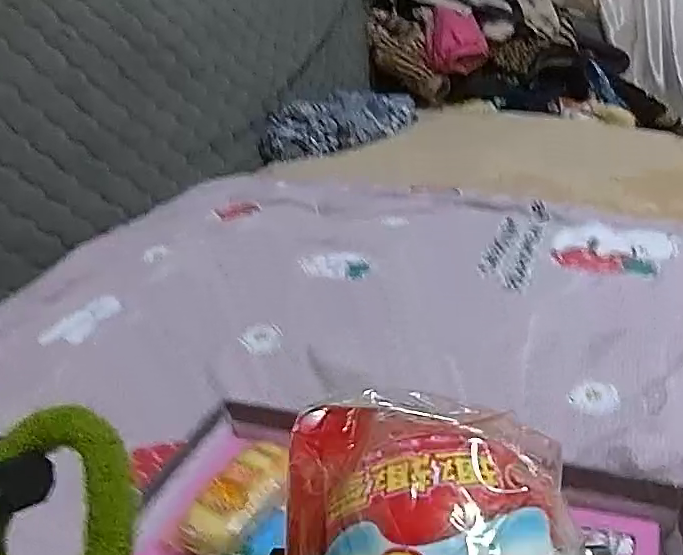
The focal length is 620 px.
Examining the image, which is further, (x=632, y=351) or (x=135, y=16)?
(x=135, y=16)

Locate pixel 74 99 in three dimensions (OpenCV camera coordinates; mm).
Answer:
(-409, -284, 852)

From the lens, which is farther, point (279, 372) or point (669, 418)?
point (279, 372)

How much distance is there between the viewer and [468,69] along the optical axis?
5.259ft

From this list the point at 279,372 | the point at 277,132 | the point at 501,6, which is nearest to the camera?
the point at 279,372

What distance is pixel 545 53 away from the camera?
165.9cm

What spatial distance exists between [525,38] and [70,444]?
70.32 inches

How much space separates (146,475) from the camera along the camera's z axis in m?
0.389

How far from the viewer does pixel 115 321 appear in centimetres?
58.0

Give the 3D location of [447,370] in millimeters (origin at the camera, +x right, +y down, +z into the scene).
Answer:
(78, 69, 446)

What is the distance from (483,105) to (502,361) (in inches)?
53.03

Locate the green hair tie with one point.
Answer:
(94, 534)

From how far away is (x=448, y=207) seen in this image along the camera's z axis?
78.1 cm

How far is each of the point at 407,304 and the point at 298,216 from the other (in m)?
0.286

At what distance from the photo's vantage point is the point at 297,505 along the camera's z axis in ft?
0.334

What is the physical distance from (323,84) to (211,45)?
391mm

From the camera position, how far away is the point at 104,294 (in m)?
0.636

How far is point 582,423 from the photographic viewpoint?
1.231ft
